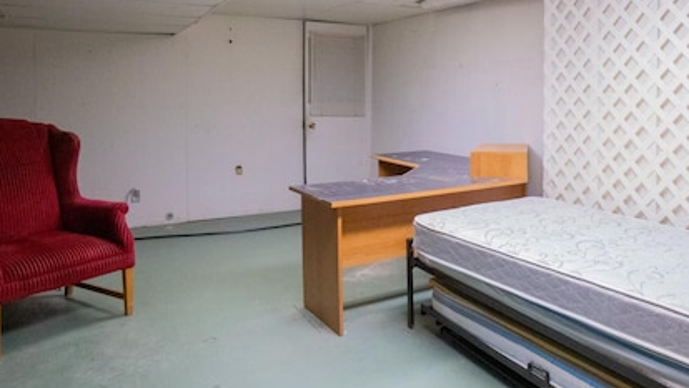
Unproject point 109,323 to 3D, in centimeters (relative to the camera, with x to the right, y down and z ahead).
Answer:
(-124, 69, 327)

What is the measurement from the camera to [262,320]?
3.23 metres

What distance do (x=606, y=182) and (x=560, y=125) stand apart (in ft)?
1.59

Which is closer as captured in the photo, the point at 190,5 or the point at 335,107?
the point at 190,5

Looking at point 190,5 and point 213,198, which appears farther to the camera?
point 213,198

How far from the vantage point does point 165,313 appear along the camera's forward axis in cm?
339

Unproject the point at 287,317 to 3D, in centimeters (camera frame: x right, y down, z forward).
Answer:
(-31, 68, 326)

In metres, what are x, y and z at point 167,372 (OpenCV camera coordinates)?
(-0.77, 0.79, 2.66)

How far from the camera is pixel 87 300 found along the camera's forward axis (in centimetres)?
366

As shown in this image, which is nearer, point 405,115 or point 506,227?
point 506,227

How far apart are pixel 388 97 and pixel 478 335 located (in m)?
3.72

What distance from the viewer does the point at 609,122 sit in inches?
119

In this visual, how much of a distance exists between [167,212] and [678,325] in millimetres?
4901

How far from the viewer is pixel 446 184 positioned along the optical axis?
3324mm

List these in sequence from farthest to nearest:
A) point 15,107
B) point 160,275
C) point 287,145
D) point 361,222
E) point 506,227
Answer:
point 287,145
point 15,107
point 160,275
point 361,222
point 506,227

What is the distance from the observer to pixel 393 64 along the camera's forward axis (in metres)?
5.68

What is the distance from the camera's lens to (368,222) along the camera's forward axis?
3265mm

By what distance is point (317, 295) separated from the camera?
3.21m

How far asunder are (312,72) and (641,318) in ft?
15.8

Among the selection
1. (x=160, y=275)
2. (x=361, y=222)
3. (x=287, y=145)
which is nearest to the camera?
(x=361, y=222)

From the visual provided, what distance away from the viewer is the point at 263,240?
5.03 meters

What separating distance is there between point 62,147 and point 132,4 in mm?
951

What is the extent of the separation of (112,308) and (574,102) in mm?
2925
